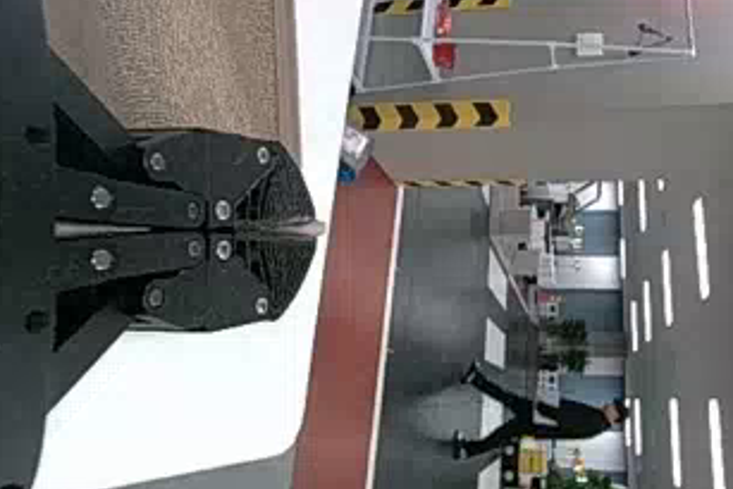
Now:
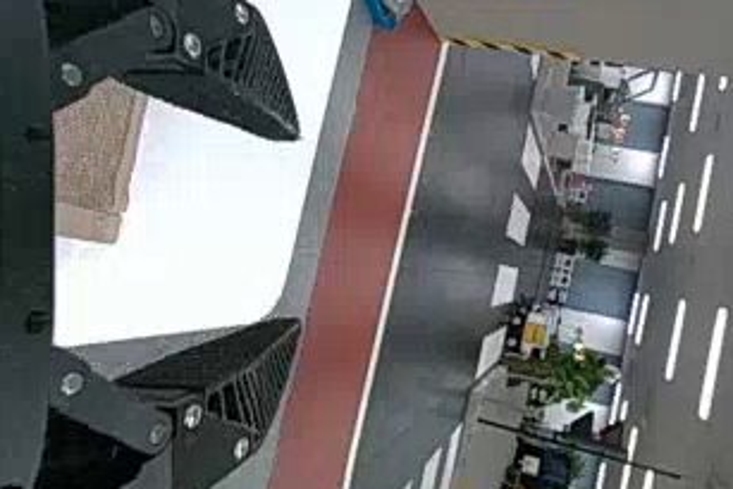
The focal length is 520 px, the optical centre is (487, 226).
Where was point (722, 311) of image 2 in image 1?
[713, 403]
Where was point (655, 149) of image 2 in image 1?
[613, 252]
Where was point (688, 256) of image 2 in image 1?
[668, 351]
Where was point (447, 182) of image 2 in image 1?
[419, 316]
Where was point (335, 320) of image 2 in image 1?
[322, 478]
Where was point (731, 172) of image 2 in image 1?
[688, 263]
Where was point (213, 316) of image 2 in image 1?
[252, 453]
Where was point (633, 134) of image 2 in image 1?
[590, 242]
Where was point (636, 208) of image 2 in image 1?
[607, 312]
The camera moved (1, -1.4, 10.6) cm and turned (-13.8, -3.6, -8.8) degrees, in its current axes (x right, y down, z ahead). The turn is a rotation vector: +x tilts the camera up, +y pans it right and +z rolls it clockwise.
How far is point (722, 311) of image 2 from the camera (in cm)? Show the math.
In image 1: (713, 403)
Lens distortion: small
Without the rotation = (713, 403) rotated by (13.8, 3.6, 8.8) degrees = (719, 308)
Shift in x = 719 - 722 = -3 px, too small to triangulate
Estimated depth ≈ 577.2 cm
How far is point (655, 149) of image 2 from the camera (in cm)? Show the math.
In image 1: (613, 252)
Lens distortion: small
Without the rotation = (613, 252) rotated by (13.8, 3.6, 8.8) degrees = (654, 148)
Shift in x = 654 - 655 = -1 px, too small to triangulate
Estimated depth ≈ 1380.5 cm
